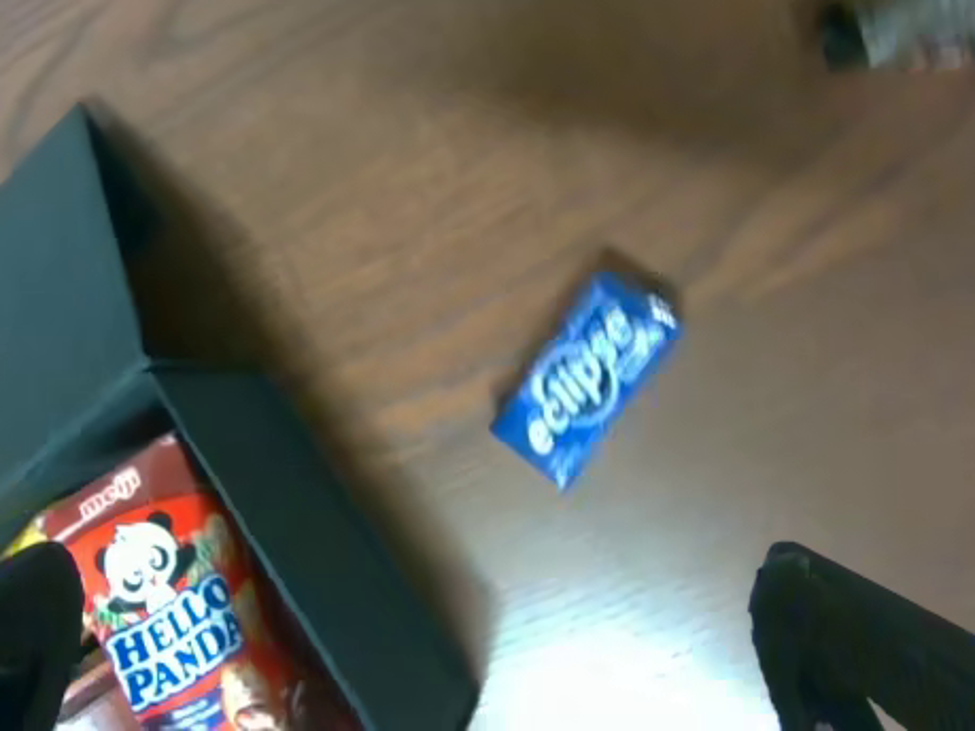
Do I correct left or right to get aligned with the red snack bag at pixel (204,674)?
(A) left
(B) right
A

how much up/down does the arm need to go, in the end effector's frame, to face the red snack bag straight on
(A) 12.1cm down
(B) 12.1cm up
A

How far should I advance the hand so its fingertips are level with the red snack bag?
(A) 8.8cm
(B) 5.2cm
A

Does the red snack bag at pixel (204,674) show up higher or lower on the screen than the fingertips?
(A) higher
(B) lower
B

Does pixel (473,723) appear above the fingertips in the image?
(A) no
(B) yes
A

